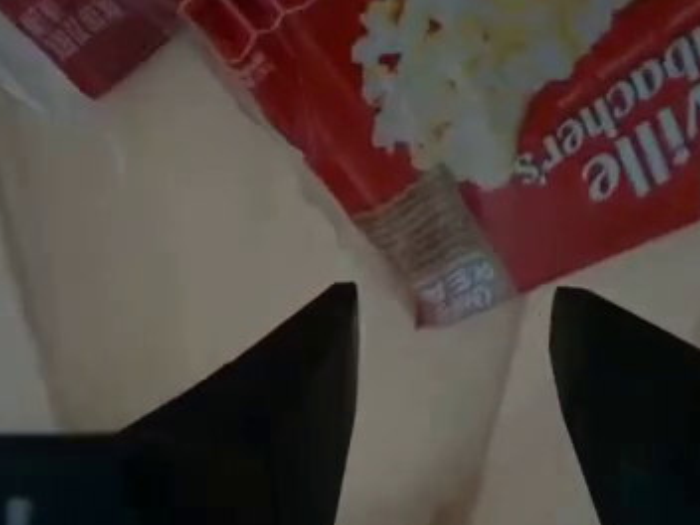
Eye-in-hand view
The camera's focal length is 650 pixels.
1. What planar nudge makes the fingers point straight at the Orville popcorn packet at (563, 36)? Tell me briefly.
Needs 0.7in to the right and 1.7in up to point at the Orville popcorn packet at (563, 36).
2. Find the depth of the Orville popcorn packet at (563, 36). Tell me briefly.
4.4in from the camera.
